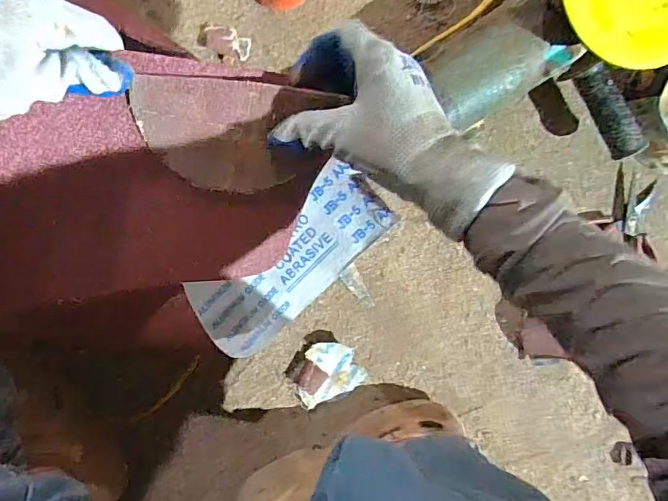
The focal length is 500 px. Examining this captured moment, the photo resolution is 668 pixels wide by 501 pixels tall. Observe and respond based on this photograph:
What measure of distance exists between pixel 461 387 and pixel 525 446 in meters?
0.12

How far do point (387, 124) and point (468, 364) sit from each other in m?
0.39

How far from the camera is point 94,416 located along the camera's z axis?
0.49m

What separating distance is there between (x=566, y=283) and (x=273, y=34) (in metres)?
0.38

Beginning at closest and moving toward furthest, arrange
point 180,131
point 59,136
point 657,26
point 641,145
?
point 59,136 < point 180,131 < point 657,26 < point 641,145

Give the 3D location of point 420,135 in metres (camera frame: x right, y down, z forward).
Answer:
(0.050, -0.068, 0.297)

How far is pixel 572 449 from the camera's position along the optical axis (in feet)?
2.14

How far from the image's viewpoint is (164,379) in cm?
52.5

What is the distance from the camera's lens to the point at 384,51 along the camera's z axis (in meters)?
0.30

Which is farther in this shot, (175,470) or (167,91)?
(175,470)

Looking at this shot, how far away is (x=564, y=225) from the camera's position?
0.898 feet

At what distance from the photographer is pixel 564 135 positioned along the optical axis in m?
0.58

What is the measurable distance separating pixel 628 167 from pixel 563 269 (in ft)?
1.34

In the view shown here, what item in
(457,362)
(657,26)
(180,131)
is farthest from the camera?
(457,362)

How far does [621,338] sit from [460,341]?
13.40 inches

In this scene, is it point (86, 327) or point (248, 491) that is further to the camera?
point (248, 491)

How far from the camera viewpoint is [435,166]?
0.29 meters

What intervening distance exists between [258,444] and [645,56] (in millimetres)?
527

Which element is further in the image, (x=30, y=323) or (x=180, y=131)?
(x=30, y=323)

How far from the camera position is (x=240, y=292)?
18.31 inches

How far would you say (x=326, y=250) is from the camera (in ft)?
1.48

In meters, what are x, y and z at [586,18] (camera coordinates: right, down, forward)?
(0.207, -0.192, 0.428)

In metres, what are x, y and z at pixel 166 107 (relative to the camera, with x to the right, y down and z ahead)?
(-0.107, -0.091, 0.306)
